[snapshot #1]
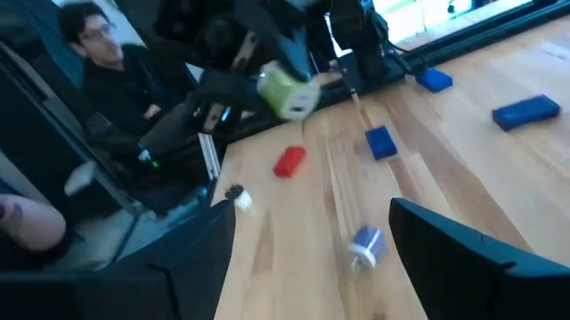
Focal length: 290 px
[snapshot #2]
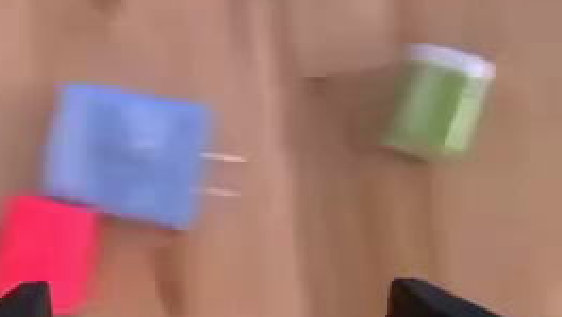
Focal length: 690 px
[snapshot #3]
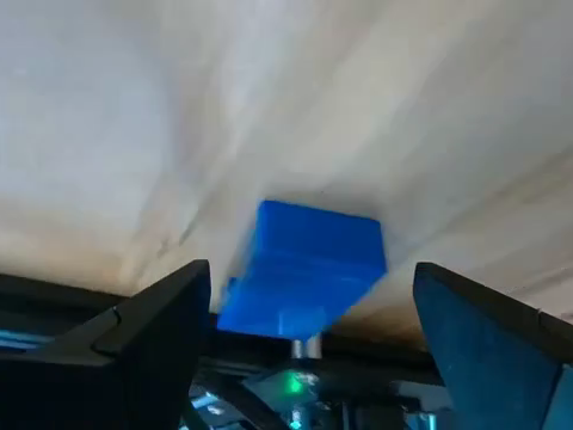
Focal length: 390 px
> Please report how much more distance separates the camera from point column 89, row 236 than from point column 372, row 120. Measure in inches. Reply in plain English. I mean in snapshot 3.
Around 1.6 inches, I think.
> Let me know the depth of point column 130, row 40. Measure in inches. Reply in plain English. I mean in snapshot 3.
That's 2.4 inches.
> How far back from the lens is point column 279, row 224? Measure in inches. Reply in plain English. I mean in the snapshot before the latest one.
10.6 inches.
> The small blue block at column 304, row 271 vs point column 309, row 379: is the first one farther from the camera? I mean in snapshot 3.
No.
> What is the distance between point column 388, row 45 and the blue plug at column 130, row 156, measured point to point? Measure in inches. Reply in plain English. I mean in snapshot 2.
About 4.2 inches, straight-line.
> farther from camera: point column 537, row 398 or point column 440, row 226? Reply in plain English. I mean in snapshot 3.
I think point column 440, row 226.
